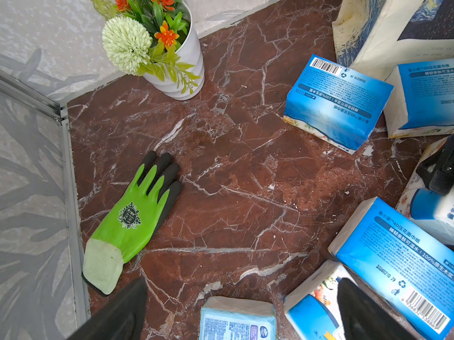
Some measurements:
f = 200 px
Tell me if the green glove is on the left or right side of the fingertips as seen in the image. Left.
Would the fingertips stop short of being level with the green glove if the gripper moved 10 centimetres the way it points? Yes.
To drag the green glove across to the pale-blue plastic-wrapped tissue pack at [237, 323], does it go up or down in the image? Down.
